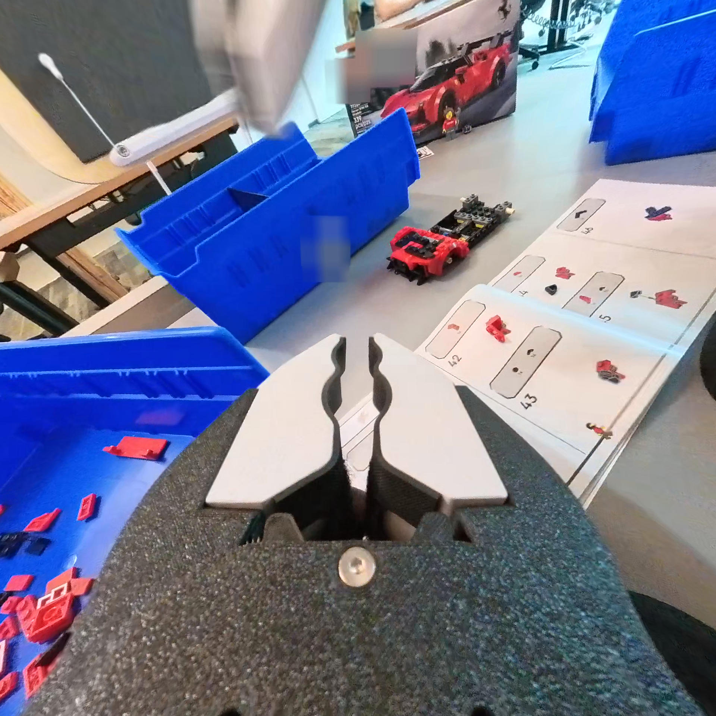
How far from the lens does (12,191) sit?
171.5 cm

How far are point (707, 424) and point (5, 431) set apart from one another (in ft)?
1.621

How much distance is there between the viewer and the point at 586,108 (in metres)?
0.418

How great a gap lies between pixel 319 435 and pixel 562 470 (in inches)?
5.45

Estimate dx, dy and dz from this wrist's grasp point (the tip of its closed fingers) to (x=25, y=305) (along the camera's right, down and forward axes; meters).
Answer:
(-1.217, -0.183, 0.957)

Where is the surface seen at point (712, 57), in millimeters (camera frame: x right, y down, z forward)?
(271, -230, 230)

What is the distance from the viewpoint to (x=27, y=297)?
1373 mm

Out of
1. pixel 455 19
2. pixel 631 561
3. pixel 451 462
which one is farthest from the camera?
pixel 455 19

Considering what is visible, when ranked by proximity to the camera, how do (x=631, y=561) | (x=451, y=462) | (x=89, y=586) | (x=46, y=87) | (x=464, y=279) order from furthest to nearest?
(x=46, y=87), (x=464, y=279), (x=89, y=586), (x=631, y=561), (x=451, y=462)

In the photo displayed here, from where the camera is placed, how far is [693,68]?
23.7cm

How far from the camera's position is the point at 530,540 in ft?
0.185

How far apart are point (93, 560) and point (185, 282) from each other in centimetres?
19.8

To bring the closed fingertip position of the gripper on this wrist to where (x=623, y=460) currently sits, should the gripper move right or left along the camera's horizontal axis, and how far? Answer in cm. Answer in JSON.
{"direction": "right", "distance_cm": 13.0}

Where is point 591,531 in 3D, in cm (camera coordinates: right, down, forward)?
(4.5, 3.3, 5.8)

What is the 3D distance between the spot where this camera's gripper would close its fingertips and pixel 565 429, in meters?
0.123

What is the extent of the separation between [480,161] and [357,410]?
0.403 m

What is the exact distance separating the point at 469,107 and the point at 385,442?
611 millimetres

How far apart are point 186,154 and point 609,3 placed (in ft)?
14.665

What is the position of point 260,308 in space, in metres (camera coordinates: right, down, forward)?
(-0.096, -0.049, 0.297)

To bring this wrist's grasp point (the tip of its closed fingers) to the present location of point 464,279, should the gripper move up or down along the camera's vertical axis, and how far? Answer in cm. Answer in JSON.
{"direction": "up", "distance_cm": 6.2}

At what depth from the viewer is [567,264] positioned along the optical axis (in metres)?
0.239

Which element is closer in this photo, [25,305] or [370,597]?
[370,597]

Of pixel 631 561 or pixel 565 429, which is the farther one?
pixel 565 429

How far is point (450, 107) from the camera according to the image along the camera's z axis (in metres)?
0.484

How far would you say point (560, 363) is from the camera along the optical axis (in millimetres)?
184

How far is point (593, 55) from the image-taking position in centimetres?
243.3

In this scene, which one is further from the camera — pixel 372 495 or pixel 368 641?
pixel 372 495
